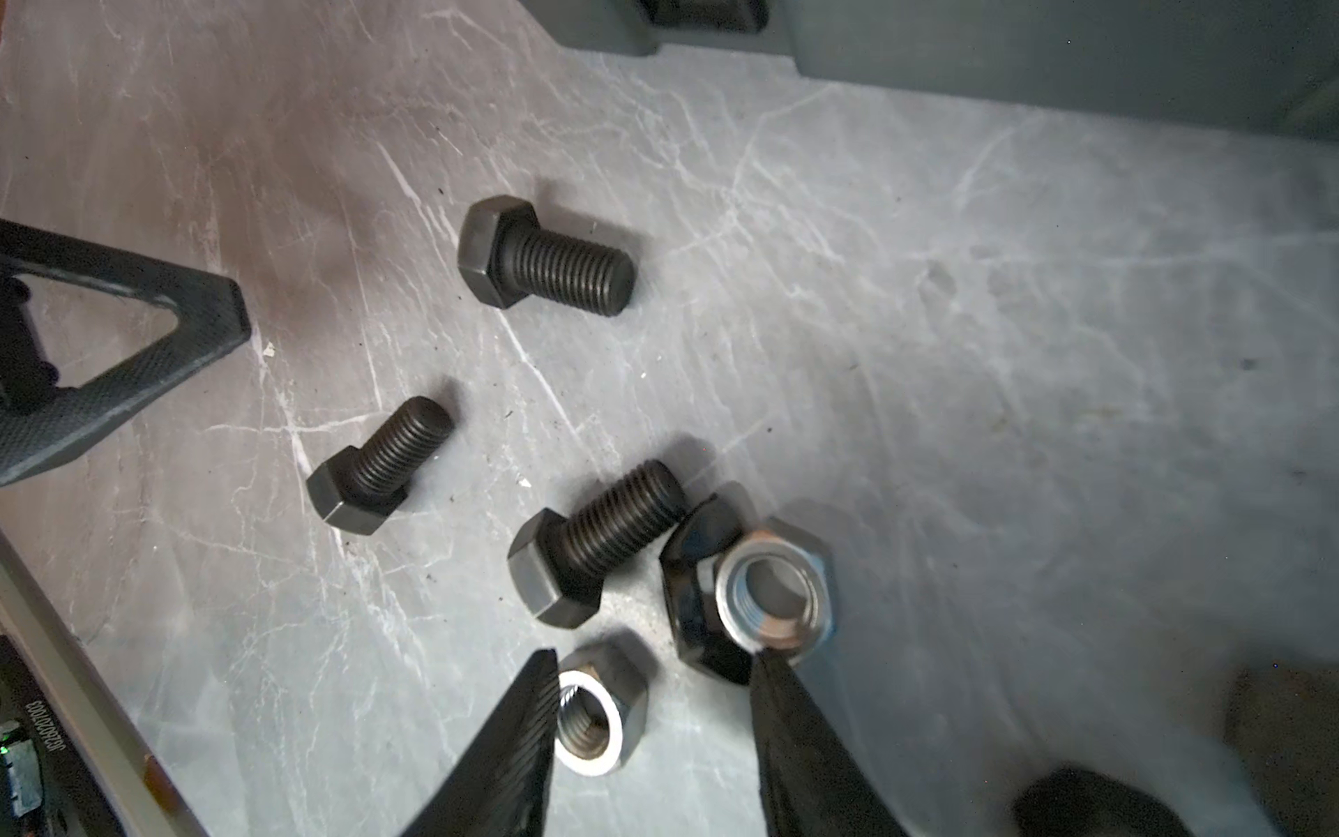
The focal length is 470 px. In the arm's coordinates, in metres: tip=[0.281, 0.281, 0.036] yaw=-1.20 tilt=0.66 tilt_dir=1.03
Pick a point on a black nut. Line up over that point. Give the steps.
Black nut: pixel (688, 552)
Going straight down, the gripper lands at: (666, 655)
Gap right in the picture ≈ 0.005 m
Gap up in the picture ≈ 0.022 m
Picture right, in the arm's axes = (cos(yaw), sin(yaw)) = (cos(-1.20), sin(-1.20)) = (0.362, -0.932)
Picture up, in the arm's axes = (-sin(yaw), cos(yaw)) = (0.932, 0.362)
Move = gap right · picture right + gap up · picture up = 0.005 · (0.362, -0.932) + 0.022 · (0.932, 0.362) = (0.022, 0.003) m
Goal = tip + move = (0.281, 0.281) + (0.022, 0.003) = (0.303, 0.284) m
Length of the move = √(0.022² + 0.003²) = 0.022 m
Lined up before the move (within 0.02 m)? 0.022 ≥ 0.02, so no
